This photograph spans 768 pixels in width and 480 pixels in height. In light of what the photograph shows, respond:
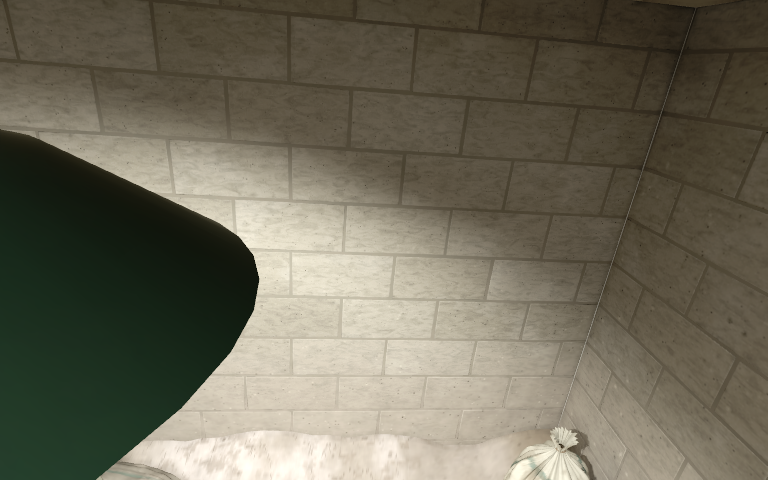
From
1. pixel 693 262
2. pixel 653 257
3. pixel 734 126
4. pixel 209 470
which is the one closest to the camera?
pixel 734 126

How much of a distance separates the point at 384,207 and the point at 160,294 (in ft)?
5.133

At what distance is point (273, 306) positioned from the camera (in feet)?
6.110

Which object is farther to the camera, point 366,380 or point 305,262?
point 366,380

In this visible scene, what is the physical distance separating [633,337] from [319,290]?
1.379 m

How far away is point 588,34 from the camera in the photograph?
1523 mm

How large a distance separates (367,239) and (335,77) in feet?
2.158

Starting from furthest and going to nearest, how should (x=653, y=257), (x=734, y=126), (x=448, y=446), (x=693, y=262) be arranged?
(x=448, y=446)
(x=653, y=257)
(x=693, y=262)
(x=734, y=126)

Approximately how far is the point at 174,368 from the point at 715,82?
1.867 meters

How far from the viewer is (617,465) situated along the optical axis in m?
1.838

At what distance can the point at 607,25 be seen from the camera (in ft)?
4.976

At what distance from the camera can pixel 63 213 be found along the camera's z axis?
165mm

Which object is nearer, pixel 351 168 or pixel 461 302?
pixel 351 168

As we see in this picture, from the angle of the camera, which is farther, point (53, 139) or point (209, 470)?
point (209, 470)

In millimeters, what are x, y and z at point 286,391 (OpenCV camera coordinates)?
(-488, 758, 2060)

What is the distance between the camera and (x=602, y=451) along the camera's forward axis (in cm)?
194.3

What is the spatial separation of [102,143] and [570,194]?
1.868 meters

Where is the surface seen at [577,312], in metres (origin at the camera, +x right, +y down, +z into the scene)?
(0.951, 0.356, 2.024)

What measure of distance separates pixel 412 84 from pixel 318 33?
14.87 inches

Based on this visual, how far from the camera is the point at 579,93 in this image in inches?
63.23

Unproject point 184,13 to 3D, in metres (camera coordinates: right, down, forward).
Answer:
(-0.671, -0.762, 1.386)

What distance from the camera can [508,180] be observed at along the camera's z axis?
1724 millimetres

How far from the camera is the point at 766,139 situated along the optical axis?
124.8 cm
